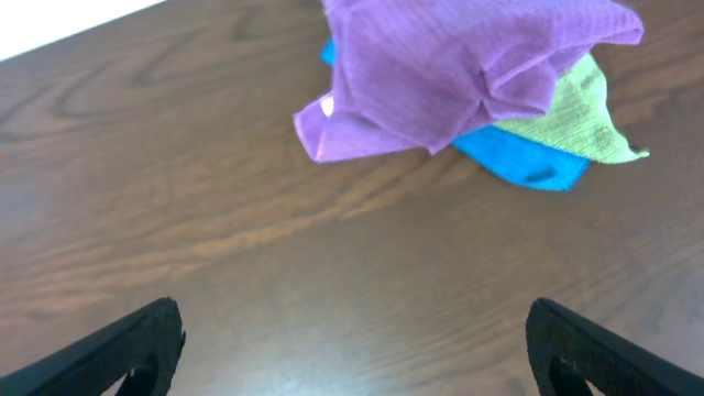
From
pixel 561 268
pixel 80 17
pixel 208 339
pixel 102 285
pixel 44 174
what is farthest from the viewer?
pixel 80 17

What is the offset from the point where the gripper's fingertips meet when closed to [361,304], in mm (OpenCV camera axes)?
(12, 66, 238)

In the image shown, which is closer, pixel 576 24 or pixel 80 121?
pixel 576 24

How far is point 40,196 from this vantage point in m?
0.405

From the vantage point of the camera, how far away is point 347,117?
35.5 centimetres

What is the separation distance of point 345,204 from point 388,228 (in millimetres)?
49

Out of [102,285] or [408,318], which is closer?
[408,318]

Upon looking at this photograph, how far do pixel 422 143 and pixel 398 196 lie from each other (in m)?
0.056

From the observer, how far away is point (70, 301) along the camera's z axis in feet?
1.215

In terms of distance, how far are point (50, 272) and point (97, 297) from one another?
2.63 inches

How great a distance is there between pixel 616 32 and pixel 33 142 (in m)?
0.617

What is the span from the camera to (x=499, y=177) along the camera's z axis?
0.343 meters

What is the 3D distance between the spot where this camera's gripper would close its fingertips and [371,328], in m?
0.248

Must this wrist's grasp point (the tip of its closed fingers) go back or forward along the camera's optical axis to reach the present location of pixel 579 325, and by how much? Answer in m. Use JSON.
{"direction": "back", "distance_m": 0.020}

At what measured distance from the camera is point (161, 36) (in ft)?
1.433

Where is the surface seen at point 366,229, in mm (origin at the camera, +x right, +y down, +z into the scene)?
(18, 32, 349)

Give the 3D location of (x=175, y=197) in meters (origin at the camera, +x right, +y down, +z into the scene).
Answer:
(-0.187, 0.001, 0.384)

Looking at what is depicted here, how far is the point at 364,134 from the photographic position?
1.147ft

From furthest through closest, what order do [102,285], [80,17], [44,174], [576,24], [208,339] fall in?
1. [80,17]
2. [44,174]
3. [102,285]
4. [208,339]
5. [576,24]

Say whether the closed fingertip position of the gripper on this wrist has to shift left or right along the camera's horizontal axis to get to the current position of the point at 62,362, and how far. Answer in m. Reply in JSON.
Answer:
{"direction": "left", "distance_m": 0.052}

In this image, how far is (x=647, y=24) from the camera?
361 millimetres

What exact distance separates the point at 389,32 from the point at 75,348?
1.118 ft

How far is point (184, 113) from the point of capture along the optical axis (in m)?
0.407

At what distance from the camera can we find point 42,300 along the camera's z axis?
1.230 ft

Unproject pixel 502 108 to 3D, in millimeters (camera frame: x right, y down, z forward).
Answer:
(142, -81, 329)

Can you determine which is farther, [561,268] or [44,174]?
[44,174]

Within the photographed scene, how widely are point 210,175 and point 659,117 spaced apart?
451 millimetres
